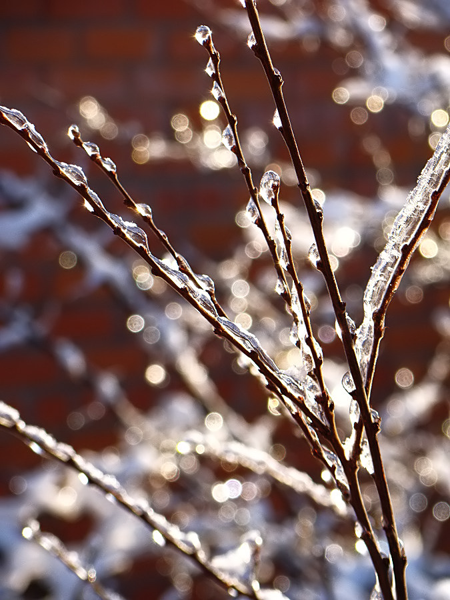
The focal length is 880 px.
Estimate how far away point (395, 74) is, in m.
0.46
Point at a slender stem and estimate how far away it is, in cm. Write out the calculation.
Pixel: (334, 297)
Edges: (250, 1), (406, 597)
Size in the image = sqrt((406 - 250)^2 + (597 - 1)^2) = 616 px
Physical size ≈ 17.7 cm
Depth = focal length * physical size / size in the image = 880 * 17.7 / 616 = 25.3 cm
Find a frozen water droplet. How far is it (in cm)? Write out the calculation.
Pixel: (131, 231)
Edges: (109, 213), (148, 245)
Size in the image = sqrt((148 - 109)^2 + (245 - 213)^2) = 50 px
Physical size ≈ 1.5 cm
Depth = focal length * physical size / size in the image = 880 * 1.5 / 50 = 26.4 cm
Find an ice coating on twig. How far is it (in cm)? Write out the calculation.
Pixel: (265, 466)
Edges: (190, 433), (347, 509)
Size in the image = sqrt((347 - 190)^2 + (509 - 433)^2) = 174 px
Physical size ≈ 6.7 cm
Depth = focal length * physical size / size in the image = 880 * 6.7 / 174 = 33.9 cm
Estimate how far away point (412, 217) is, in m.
0.25
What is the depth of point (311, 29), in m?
0.48
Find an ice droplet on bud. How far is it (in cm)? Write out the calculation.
Pixel: (366, 457)
Edges: (363, 439), (369, 474)
Size in the image = sqrt((369 - 363)^2 + (474 - 439)^2) = 36 px
Physical size ≈ 1.1 cm
Depth = focal length * physical size / size in the image = 880 * 1.1 / 36 = 26.9 cm
